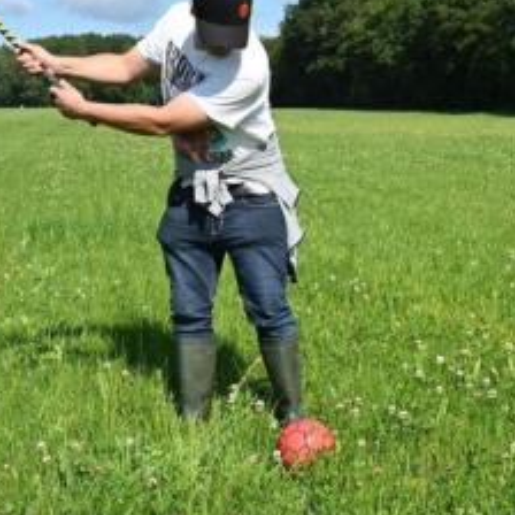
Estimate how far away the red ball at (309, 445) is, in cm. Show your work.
Edges: (275, 443), (335, 443)
Physical span ~ 31.2 cm
Span in pixels = 335 - 275 = 60 px
Focal length ~ 970 px
Distance = focal length * physical span / span in pixels = 970 * 31.2 / 60 = 504.4 cm
